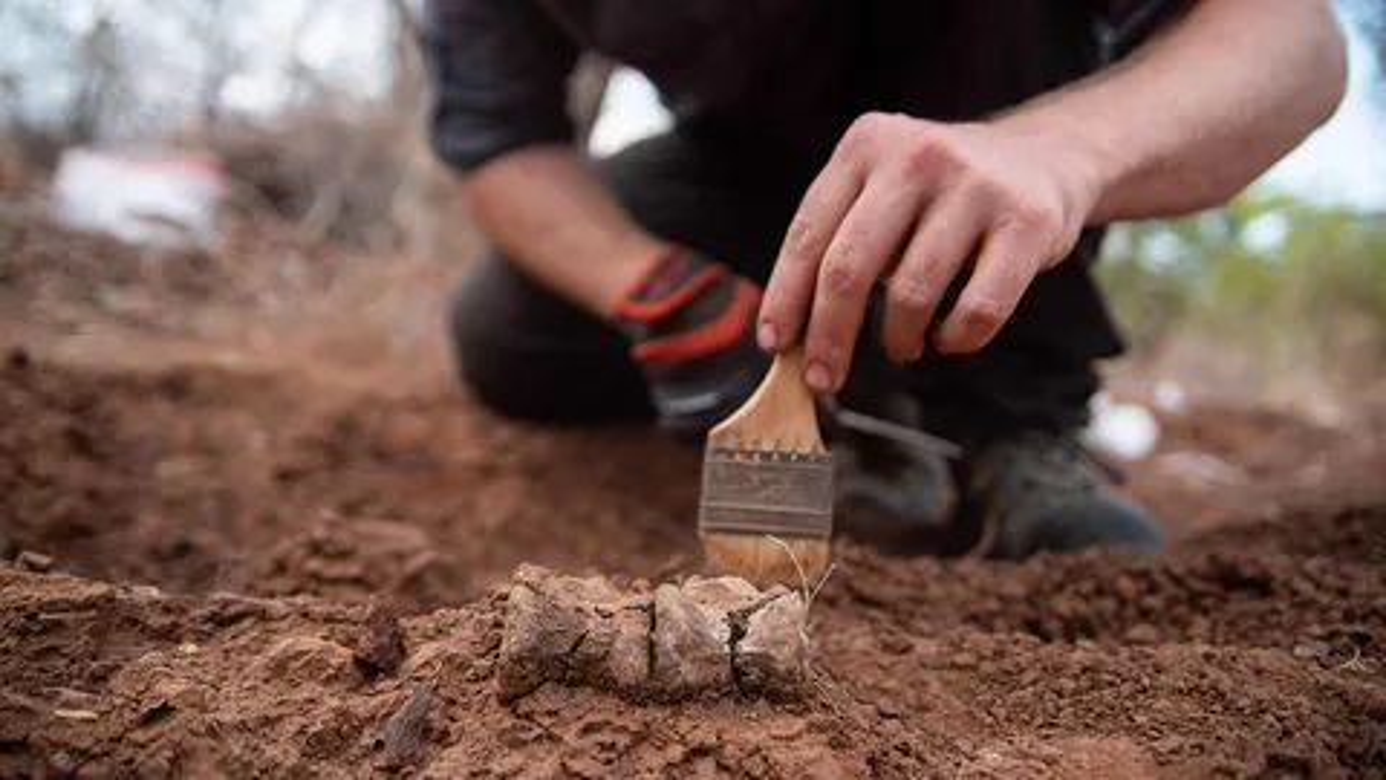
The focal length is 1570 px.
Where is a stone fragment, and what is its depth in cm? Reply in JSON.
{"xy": [651, 637], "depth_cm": 62.7}
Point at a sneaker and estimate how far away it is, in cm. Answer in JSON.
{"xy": [1046, 501], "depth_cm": 102.7}
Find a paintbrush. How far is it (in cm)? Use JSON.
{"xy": [769, 483], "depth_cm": 78.1}
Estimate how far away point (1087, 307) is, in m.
1.144
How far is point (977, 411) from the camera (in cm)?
115.5
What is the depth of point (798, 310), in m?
0.779
